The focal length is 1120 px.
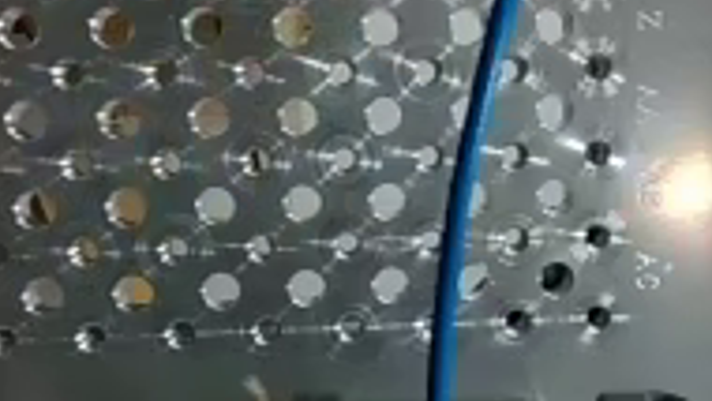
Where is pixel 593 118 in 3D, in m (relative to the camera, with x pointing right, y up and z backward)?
(0.056, 0.020, -0.266)

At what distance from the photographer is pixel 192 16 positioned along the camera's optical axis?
0.861ft

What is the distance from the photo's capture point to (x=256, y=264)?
0.27 m

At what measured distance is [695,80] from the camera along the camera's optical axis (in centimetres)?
26.6

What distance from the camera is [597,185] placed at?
26.8 cm

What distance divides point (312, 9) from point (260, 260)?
0.06 metres

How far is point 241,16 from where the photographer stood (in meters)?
0.26

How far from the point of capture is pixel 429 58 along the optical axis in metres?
0.27

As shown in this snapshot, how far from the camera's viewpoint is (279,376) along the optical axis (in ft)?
0.89

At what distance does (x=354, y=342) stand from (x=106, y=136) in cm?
7.4

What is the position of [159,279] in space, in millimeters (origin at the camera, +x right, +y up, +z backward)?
(-46, -19, -268)

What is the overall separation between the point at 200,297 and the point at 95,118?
0.05 meters

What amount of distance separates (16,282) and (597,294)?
13.6cm

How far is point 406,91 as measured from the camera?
0.27 m

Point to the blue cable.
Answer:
[466,174]
